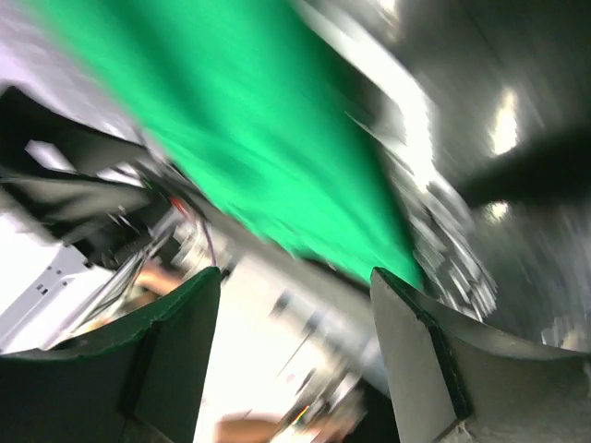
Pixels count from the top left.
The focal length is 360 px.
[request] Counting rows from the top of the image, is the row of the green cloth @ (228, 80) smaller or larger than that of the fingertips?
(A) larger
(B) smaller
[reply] B
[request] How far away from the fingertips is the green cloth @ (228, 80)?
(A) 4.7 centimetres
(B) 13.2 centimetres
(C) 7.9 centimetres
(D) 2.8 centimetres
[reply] C
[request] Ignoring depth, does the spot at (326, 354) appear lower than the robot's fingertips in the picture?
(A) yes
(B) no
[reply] A
